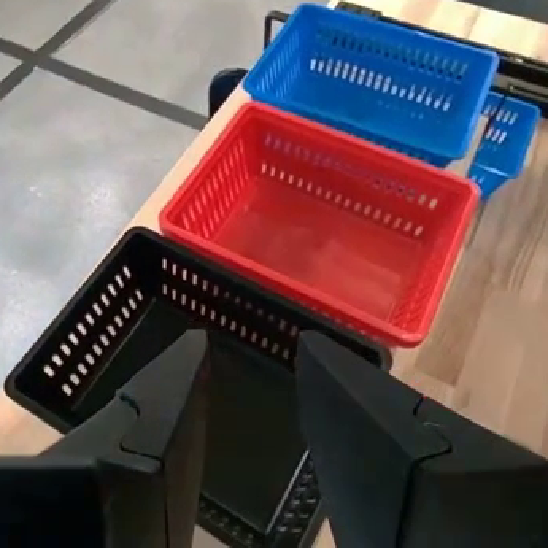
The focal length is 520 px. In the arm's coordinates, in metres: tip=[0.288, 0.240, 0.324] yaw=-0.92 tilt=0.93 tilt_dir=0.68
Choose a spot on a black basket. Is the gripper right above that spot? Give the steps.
Black basket: pixel (156, 291)
Going straight down, the gripper lands at: (252, 506)
Gap right in the image ~ -0.056 m
Gap up in the image ~ 0.123 m
Image right, in the arm's axes = (cos(yaw), sin(yaw)) = (cos(-0.92), sin(-0.92)) = (0.606, -0.796)
Image up, in the arm's axes = (-sin(yaw), cos(yaw)) = (0.796, 0.606)
Move = gap right * image right + gap up * image up = -0.056 * (0.606, -0.796) + 0.123 * (0.796, 0.606) = (0.064, 0.119) m
New position = tip + move = (0.288, 0.240) + (0.064, 0.119) = (0.352, 0.359) m
Distance to move = sqrt(0.064**2 + 0.119**2) = 0.135 m
Lined up (within 0.02 m)? 0.135 >= 0.02, so no
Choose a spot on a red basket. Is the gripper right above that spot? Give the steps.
Red basket: pixel (332, 219)
Going straight down, the gripper lands at: (252, 506)
Gap right in the image ~ 0.067 m
Gap up in the image ~ 0.194 m
Image right, in the arm's axes = (cos(yaw), sin(yaw)) = (cos(-0.92), sin(-0.92)) = (0.606, -0.796)
Image up, in the arm's axes = (-sin(yaw), cos(yaw)) = (0.796, 0.606)
Move = gap right * image right + gap up * image up = 0.067 * (0.606, -0.796) + 0.194 * (0.796, 0.606) = (0.195, 0.064) m
New position = tip + move = (0.288, 0.240) + (0.195, 0.064) = (0.483, 0.304) m
Distance to move = sqrt(0.195**2 + 0.064**2) = 0.205 m
Lined up (within 0.02 m)? 0.205 >= 0.02, so no
